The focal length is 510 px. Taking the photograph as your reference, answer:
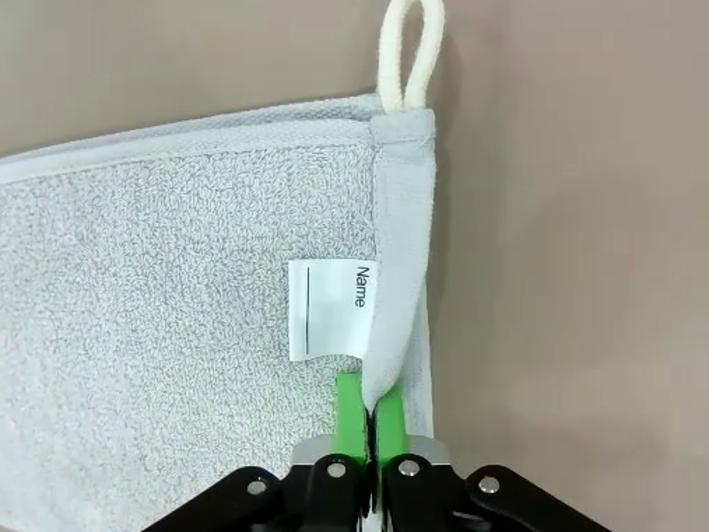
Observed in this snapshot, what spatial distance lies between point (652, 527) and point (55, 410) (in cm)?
25.5

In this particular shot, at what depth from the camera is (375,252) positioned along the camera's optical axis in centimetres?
14.4

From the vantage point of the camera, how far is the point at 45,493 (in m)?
0.198

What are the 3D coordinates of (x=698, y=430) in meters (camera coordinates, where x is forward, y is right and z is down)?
(0.153, 0.129, 0.062)

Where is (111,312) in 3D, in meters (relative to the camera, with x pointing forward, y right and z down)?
(0.166, -0.086, 0.017)

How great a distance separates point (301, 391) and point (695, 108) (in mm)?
156

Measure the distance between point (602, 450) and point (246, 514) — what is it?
0.132 m

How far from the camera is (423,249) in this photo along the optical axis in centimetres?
13.5

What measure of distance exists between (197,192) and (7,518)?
0.225 metres

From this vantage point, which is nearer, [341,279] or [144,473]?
[341,279]

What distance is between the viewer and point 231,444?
173 millimetres

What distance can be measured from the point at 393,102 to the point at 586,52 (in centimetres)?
6.0

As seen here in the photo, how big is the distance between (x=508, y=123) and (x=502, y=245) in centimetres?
3.6

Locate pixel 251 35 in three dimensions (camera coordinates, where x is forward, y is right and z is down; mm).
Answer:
(139, -31, -69)

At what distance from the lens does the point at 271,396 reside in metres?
0.165

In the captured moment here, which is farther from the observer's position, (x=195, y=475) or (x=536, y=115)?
(x=195, y=475)

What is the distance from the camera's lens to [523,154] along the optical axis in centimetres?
13.8

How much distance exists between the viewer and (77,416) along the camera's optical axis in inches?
7.15

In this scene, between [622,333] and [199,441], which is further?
[199,441]

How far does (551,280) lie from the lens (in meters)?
0.147

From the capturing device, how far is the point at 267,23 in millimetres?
137
